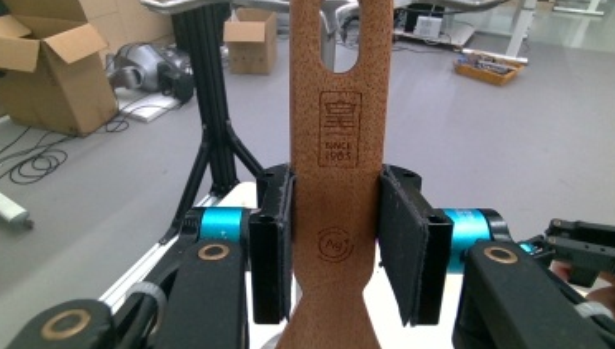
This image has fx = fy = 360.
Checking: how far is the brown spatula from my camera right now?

Around 0.10 meters.

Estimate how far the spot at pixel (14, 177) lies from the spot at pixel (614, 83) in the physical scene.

Around 3.79 meters.

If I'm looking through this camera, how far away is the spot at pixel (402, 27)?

Around 3.34 meters.

